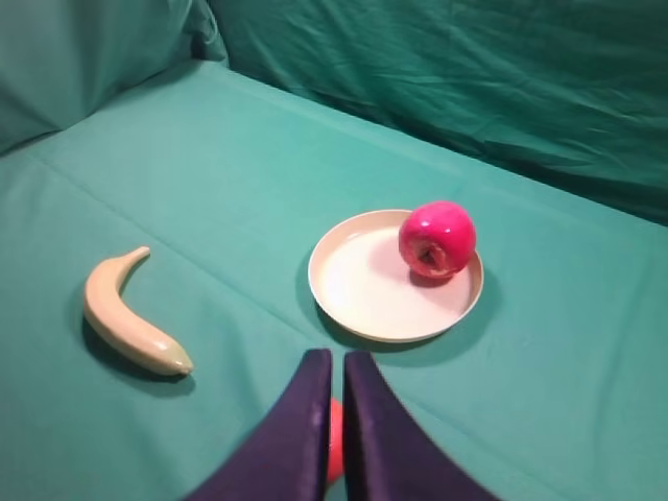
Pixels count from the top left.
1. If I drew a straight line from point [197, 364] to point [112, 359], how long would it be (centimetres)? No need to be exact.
About 9 centimetres
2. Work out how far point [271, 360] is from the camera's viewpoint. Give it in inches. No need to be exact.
About 20 inches
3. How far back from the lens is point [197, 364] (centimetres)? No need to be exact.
About 52 centimetres
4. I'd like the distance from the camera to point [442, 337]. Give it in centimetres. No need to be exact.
About 51 centimetres
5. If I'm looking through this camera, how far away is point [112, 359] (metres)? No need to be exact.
About 0.53 metres
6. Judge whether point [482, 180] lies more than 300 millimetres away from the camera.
Yep
